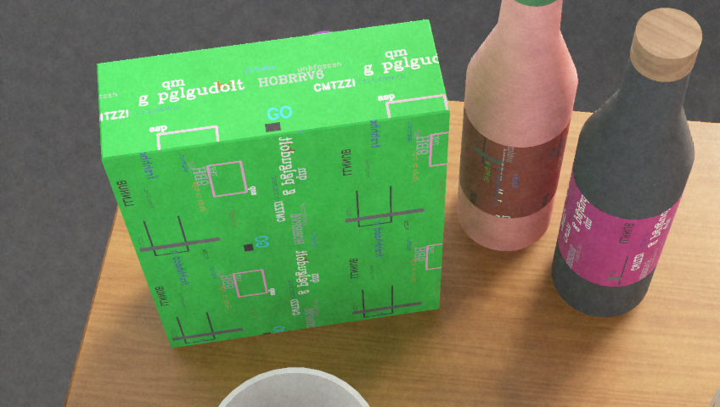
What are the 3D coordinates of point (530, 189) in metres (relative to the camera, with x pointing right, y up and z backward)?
(0.098, 0.008, -0.717)

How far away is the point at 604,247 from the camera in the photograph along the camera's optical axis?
68.2cm

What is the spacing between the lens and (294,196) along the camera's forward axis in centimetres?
62.4

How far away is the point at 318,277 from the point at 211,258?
0.221 ft

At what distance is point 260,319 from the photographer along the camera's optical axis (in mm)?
733

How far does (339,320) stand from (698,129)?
0.894 ft

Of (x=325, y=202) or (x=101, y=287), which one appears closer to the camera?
(x=325, y=202)

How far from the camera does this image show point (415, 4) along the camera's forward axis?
80.15 inches

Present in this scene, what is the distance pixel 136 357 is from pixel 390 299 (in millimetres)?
156

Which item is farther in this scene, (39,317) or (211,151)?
(39,317)

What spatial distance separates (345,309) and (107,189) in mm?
1188

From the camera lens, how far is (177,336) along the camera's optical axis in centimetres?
73.5

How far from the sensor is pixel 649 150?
61.5 centimetres

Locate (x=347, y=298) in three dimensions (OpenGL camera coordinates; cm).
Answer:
(-0.7, -5.5, -72.6)

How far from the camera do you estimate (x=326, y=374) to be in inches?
25.38

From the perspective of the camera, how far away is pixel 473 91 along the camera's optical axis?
66.7 centimetres
